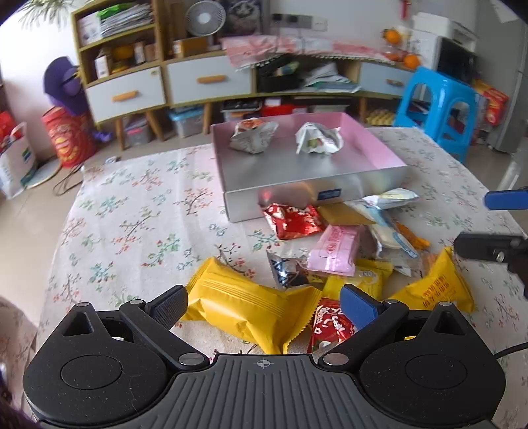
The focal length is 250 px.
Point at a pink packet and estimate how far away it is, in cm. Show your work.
Pixel: (334, 252)
Opposite edges: (316, 244), (356, 252)
Size in the image = sqrt((356 - 316)**2 + (252 - 244)**2) = 41 px
Real size ~ 3.6 cm
Distance = focal length * real size / size in the image = 250 * 3.6 / 41 = 22.0 cm
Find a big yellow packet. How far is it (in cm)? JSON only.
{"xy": [264, 316], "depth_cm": 17.0}
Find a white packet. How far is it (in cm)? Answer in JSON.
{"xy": [314, 137], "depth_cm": 36.6}
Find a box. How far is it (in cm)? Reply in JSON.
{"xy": [340, 179], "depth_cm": 27.8}
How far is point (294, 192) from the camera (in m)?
0.276
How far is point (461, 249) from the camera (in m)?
0.126
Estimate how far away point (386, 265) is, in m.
0.213
